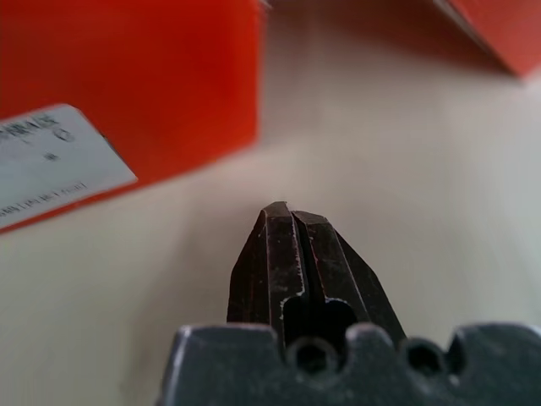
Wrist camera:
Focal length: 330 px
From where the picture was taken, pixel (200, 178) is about 12 cm away.
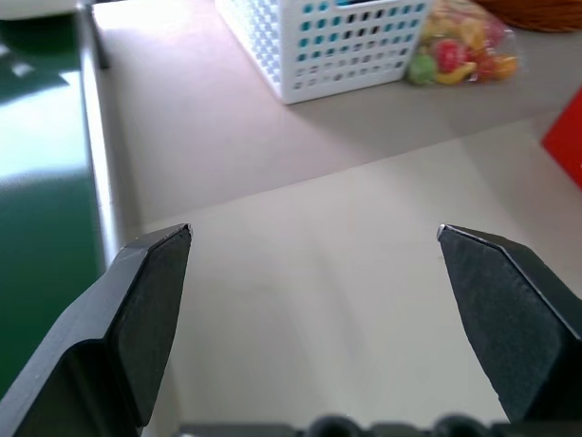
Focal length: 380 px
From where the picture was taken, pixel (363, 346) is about 24 cm away.
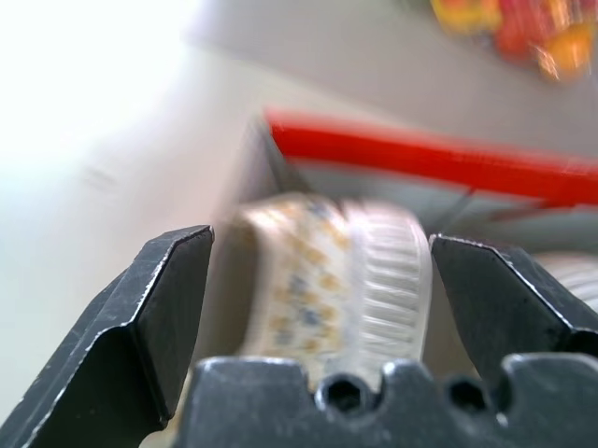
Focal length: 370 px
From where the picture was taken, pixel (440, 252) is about 10 cm away.
